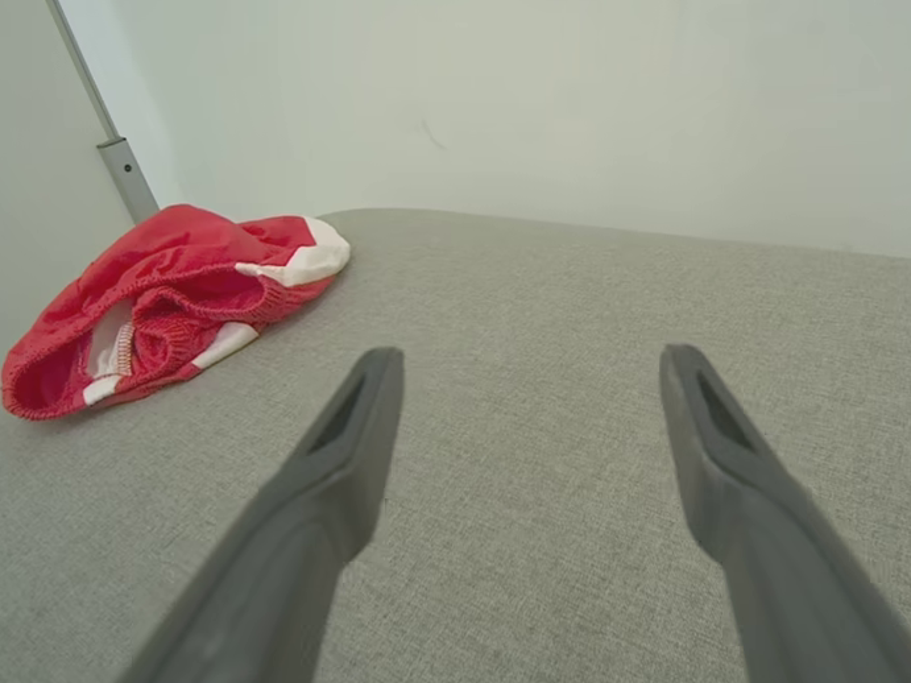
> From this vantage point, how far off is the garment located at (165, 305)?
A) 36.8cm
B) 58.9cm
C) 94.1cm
A) 36.8cm
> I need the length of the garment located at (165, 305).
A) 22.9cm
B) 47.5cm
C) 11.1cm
A) 22.9cm
